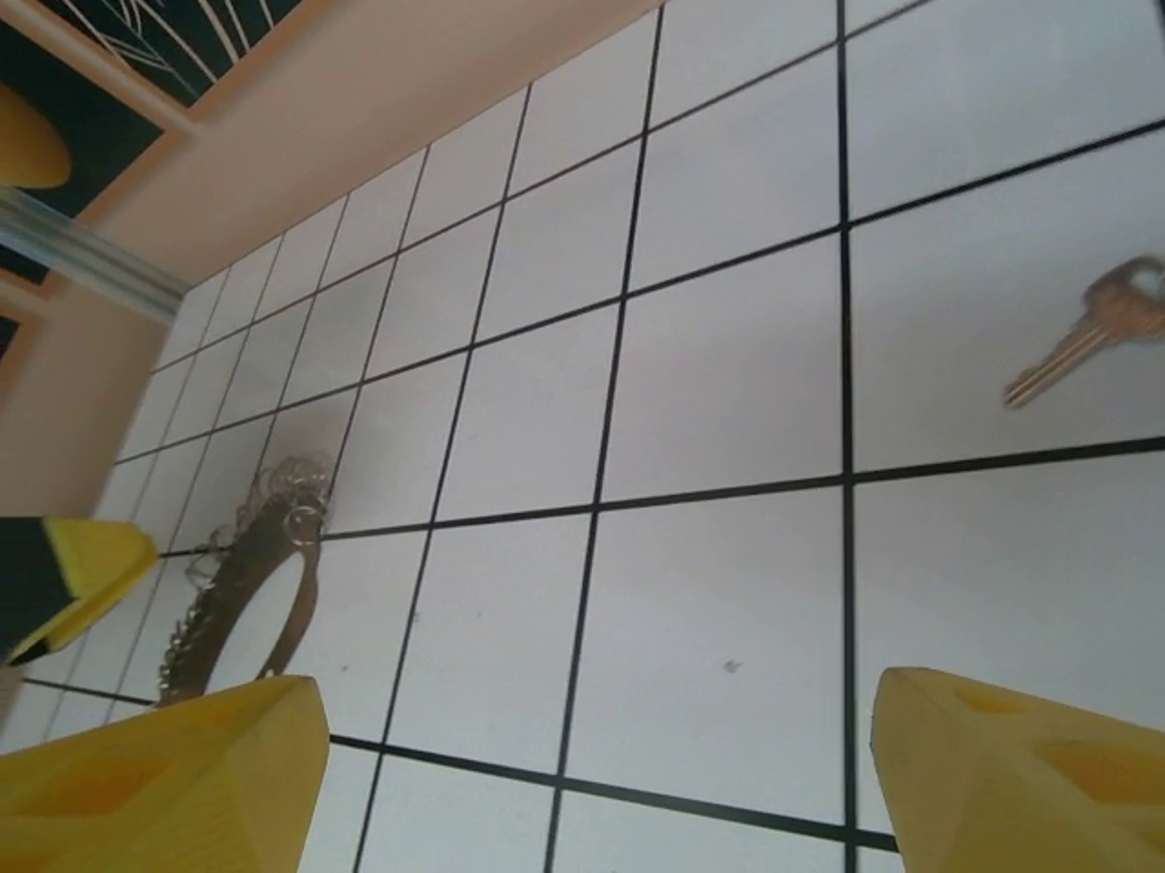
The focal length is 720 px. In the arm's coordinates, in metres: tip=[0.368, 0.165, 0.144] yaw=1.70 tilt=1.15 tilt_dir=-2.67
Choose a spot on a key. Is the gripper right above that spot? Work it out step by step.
Key: at (1078, 344)
Spot straight below the gripper: (913, 799)
Error right in the image ≈ 0.074 m
Error up in the image ≈ 0.108 m
Image right, in the arm's axes = (cos(yaw), sin(yaw)) = (cos(1.70), sin(1.70)) = (-0.129, 0.992)
Image up, in the arm's axes = (-sin(yaw), cos(yaw)) = (-0.992, -0.129)
Move = error right · image right + error up · image up = 0.074 · (-0.129, 0.992) + 0.108 · (-0.992, -0.129) = (-0.117, 0.059) m
Target = tip + move = (0.368, 0.165) + (-0.117, 0.059) = (0.251, 0.224) m
Length of the move = √((-0.117)² + 0.059²) = 0.131 m
Lined up (within 0.02 m)? 0.131 ≥ 0.02, so no
